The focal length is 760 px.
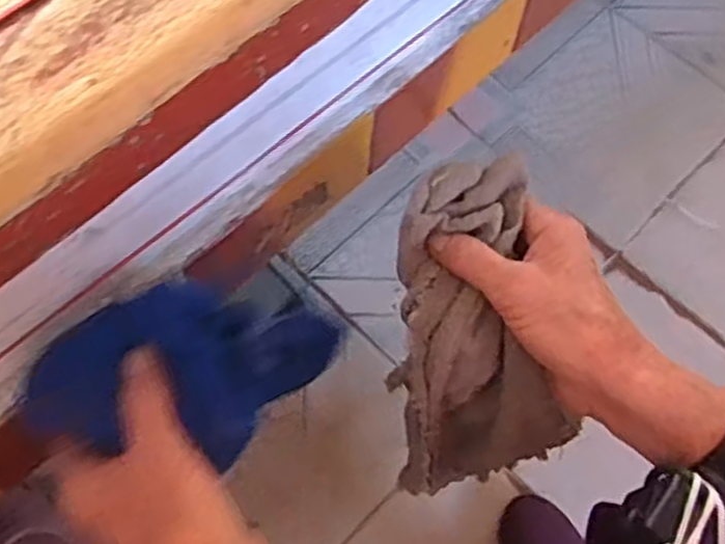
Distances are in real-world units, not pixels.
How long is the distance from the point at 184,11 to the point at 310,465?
2.181ft

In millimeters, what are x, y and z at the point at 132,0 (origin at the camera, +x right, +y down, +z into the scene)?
(-87, -103, 287)

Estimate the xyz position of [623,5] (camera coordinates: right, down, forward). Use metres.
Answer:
(0.356, -0.362, 1.041)

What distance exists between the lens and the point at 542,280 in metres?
0.363

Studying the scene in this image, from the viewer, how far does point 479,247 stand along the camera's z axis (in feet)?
1.238

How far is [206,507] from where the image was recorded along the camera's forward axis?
323 millimetres

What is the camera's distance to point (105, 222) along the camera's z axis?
354 mm

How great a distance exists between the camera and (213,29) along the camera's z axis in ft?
0.942

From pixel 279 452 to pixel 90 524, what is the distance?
53.2cm

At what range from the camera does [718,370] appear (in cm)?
87.5

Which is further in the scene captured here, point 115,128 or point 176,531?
point 176,531

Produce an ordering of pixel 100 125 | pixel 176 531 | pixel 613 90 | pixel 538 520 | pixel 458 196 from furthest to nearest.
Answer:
1. pixel 613 90
2. pixel 538 520
3. pixel 458 196
4. pixel 176 531
5. pixel 100 125

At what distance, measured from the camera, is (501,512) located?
0.800 m

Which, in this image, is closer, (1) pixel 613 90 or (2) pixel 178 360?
(2) pixel 178 360

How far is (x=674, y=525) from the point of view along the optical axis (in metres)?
0.324

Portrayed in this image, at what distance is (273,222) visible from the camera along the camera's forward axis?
46.2 cm

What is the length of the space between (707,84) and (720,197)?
159 millimetres

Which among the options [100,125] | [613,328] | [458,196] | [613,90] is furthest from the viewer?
[613,90]

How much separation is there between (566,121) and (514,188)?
637 millimetres

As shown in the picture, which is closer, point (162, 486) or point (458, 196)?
point (162, 486)

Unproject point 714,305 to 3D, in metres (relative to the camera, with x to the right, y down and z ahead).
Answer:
(0.413, 0.040, 0.901)

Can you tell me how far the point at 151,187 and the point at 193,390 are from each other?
9.8 centimetres

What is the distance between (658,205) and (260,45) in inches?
29.81
